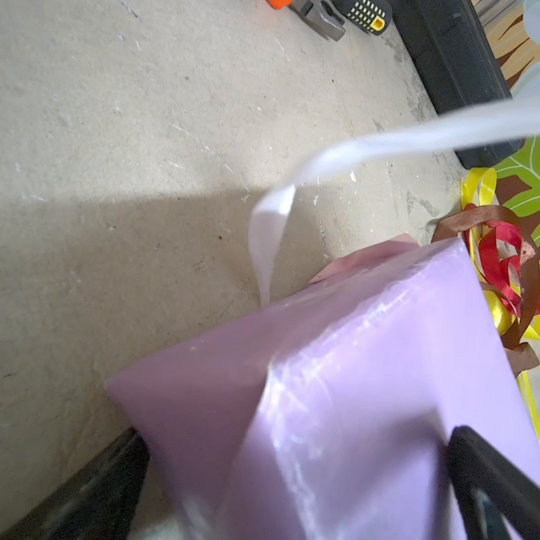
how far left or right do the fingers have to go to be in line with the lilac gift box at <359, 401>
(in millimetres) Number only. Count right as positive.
14

